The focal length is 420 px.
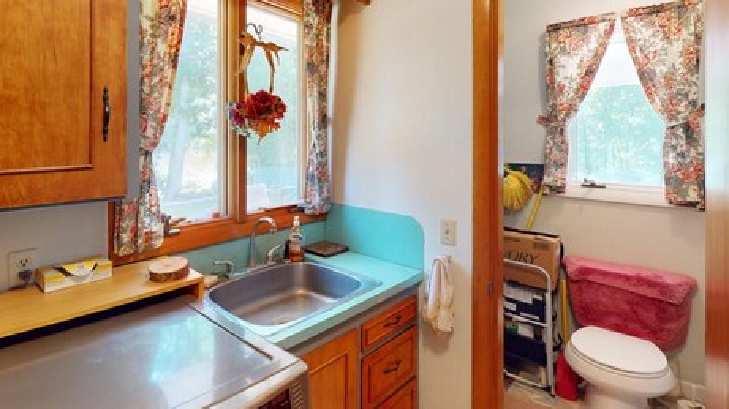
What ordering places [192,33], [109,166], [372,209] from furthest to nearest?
[372,209] > [192,33] > [109,166]

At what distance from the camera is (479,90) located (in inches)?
73.2

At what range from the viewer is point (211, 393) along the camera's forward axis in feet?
2.83

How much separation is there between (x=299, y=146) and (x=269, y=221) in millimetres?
579

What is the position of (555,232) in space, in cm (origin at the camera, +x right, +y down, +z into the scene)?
(124, 20, 294)

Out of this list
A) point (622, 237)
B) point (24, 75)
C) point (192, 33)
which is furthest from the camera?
point (622, 237)

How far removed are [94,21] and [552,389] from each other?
9.44 ft

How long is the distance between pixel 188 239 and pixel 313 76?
1106mm

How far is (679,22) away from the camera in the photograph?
8.21 feet

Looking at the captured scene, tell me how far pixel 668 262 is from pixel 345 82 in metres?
2.08

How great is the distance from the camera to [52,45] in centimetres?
96

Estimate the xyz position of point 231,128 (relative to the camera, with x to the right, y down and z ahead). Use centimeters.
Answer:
(-64, -36, 198)

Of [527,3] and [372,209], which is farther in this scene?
[527,3]

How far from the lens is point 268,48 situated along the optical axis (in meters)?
2.02

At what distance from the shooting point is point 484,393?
6.30ft

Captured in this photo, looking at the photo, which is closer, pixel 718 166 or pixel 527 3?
pixel 718 166

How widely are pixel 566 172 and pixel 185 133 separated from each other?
7.76 feet

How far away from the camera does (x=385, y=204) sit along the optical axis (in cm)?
223

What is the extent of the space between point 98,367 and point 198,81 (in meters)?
1.33

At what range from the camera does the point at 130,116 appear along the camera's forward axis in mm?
1134

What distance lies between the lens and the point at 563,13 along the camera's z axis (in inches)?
113

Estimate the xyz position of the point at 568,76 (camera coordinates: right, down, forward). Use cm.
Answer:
(124, -79, 282)

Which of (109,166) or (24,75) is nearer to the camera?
(24,75)
